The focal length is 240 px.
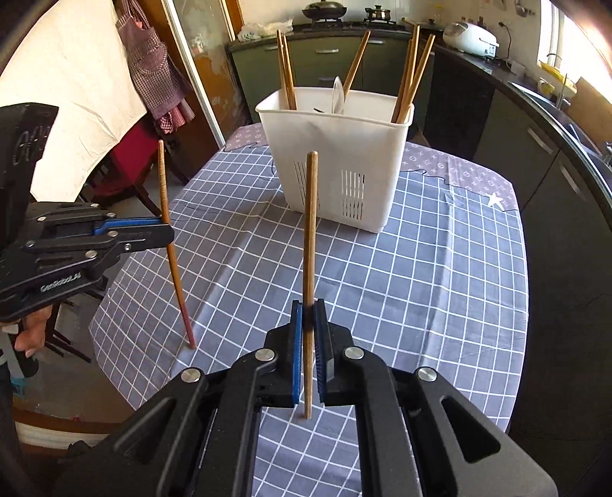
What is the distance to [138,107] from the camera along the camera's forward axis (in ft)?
2.64

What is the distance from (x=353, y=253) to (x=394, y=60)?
1671mm

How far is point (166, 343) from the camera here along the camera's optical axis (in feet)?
0.82

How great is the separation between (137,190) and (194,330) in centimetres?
120.7

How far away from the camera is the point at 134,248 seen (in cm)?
12.9

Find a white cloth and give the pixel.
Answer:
(69, 77)

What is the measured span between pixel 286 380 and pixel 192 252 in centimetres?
29.3

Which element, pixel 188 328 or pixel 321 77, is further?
pixel 321 77

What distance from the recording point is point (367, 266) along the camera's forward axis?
0.884 ft

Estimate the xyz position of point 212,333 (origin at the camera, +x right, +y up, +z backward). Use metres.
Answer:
(-0.108, -0.096, -0.252)

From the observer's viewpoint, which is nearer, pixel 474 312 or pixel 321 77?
pixel 474 312

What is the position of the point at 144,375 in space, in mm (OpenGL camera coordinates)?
(-212, -163, -228)

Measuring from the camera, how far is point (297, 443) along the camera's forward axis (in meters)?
0.18

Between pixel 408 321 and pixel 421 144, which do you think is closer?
pixel 408 321

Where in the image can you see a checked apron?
(149, 53)

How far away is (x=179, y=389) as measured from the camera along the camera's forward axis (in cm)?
6.0

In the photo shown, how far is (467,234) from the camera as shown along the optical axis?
0.27 m

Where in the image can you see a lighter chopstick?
(311, 229)

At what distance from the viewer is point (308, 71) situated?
128.5cm

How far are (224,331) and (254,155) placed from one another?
0.32 m
